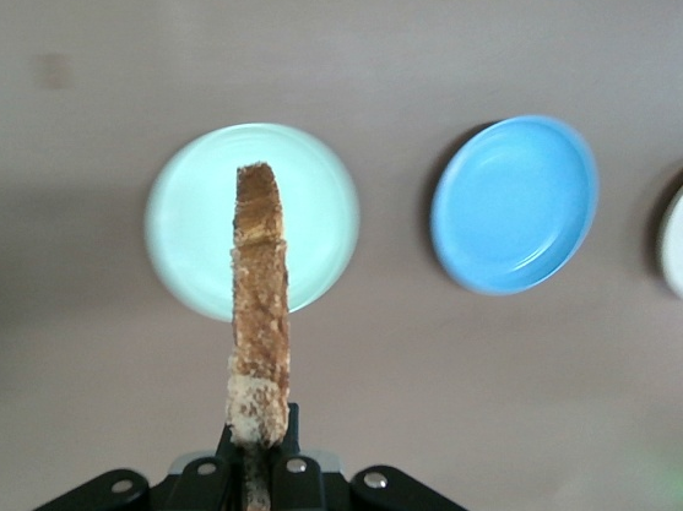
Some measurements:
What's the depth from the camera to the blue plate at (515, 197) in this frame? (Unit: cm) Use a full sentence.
Relative to the camera, the blue plate at (515, 197) sits at a depth of 53.7 cm.
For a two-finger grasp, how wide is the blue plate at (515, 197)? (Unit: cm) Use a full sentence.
The real-world width of the blue plate at (515, 197) is close to 20.6 cm.
